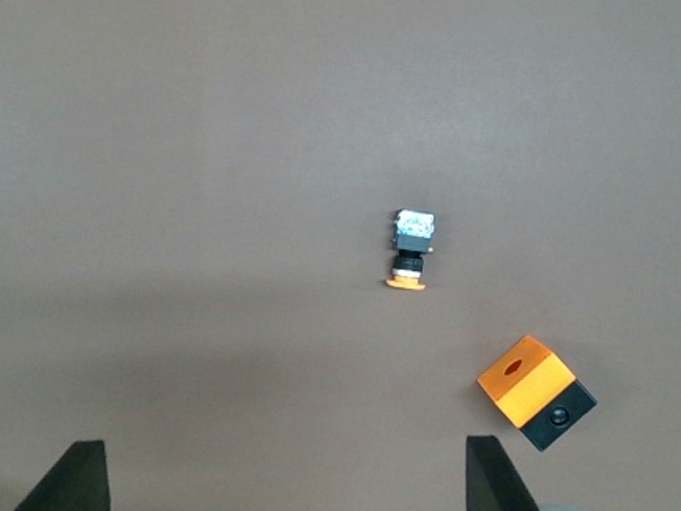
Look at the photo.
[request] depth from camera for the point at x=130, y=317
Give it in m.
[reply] I'd estimate 0.629 metres.
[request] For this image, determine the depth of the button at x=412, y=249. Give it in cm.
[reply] About 60.0 centimetres from the camera.
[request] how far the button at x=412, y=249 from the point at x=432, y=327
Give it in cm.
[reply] Estimated: 9.1 centimetres.
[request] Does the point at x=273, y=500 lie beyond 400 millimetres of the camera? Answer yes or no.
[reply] yes
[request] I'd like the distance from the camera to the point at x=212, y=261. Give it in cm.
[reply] Close to 62.5 centimetres.
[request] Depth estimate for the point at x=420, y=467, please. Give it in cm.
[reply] Roughly 65.3 centimetres.
